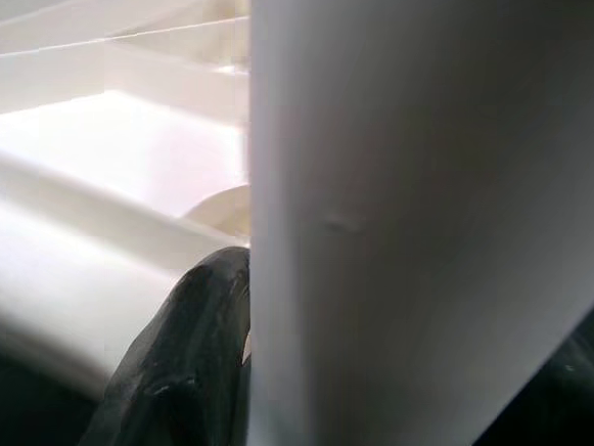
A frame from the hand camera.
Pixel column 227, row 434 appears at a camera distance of 6.6 centimetres.
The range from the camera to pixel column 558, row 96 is 4.6 centimetres.
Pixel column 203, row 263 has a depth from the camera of 8.0 centimetres.
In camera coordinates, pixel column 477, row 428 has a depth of 6.2 centimetres.
